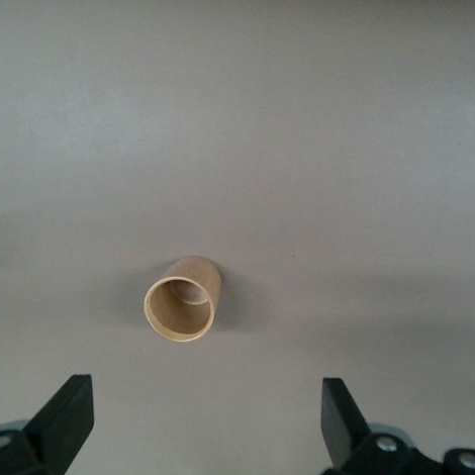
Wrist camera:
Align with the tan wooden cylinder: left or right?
left

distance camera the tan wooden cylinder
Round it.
0.57m

